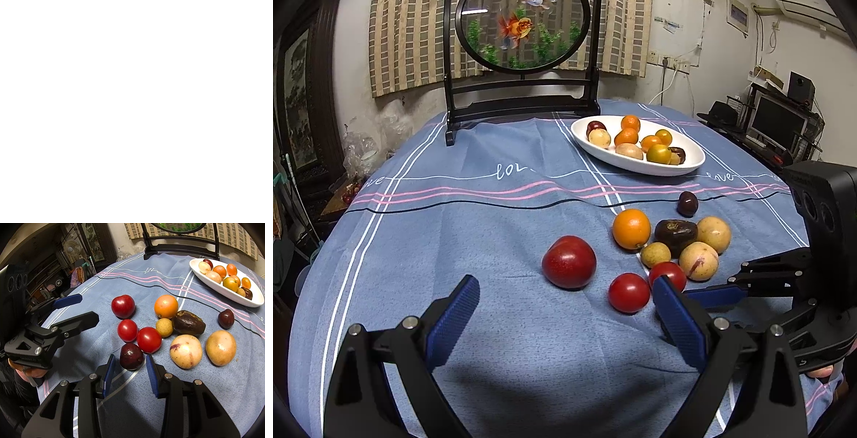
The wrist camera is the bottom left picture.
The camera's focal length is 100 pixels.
camera to the red tomato at pixel [149, 339] distance pls
(1) 11.5cm
(2) 7.8cm
(3) 5.2cm
Answer: (1) 11.5cm
How wide is the dark plum at pixel [131, 356] where the fingers would close on it?
(1) 2.8cm
(2) 4.9cm
(3) 1.6cm
(4) 0.9cm
Answer: (1) 2.8cm
Range to the big red plum at pixel [123, 306]?
(1) 16.0cm
(2) 9.7cm
Answer: (1) 16.0cm
